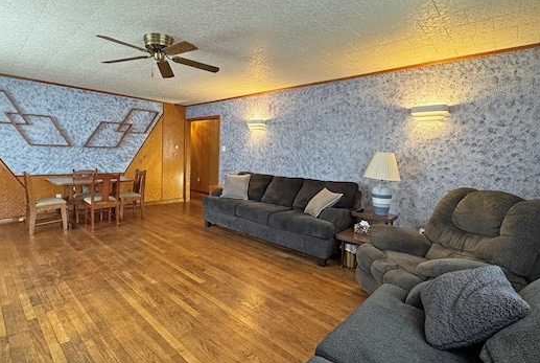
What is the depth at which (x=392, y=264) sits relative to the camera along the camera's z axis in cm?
231

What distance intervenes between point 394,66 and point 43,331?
443cm

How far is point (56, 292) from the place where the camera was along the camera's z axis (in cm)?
240

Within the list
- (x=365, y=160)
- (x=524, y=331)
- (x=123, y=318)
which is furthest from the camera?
(x=365, y=160)

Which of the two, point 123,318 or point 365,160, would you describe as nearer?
point 123,318

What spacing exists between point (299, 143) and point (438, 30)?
249 cm

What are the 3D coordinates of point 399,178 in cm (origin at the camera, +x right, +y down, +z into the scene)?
(152, -3, 352)

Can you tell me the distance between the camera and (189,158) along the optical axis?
744cm

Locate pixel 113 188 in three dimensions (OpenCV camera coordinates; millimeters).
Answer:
(-3127, 148, 5457)

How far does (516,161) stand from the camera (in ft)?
10.3

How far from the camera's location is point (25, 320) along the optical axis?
1988 millimetres

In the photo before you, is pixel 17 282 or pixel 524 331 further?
pixel 17 282

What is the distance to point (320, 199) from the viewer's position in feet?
12.9

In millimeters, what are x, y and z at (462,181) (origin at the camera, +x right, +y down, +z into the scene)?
(2179, 5, 3451)

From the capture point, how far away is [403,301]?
175 cm

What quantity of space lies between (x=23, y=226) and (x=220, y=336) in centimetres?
437

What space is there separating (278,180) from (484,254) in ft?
9.91

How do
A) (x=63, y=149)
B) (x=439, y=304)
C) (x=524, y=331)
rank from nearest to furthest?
(x=524, y=331) → (x=439, y=304) → (x=63, y=149)

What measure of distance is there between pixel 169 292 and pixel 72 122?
445 cm

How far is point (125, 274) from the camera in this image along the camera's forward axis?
9.39 ft

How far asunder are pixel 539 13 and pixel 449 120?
125 centimetres

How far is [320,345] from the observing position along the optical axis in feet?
4.22

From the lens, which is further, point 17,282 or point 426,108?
point 426,108
